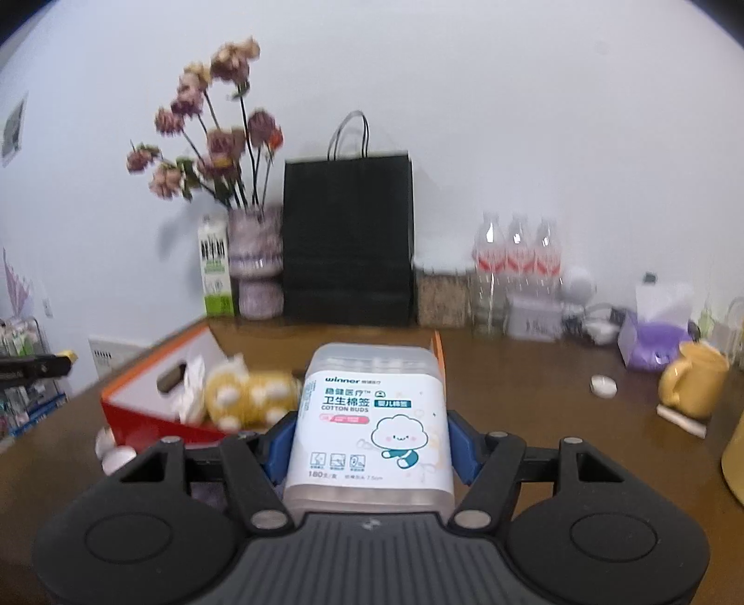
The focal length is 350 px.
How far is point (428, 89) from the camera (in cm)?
58.6
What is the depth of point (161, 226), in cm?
82.1
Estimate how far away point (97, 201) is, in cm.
83.6
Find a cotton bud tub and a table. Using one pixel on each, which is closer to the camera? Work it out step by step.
Cotton bud tub: at (372, 419), depth ≈ 11.2 cm
Table: at (534, 372), depth ≈ 47.3 cm
Compare the depths: 11.2 < 47.3
Closer: cotton bud tub
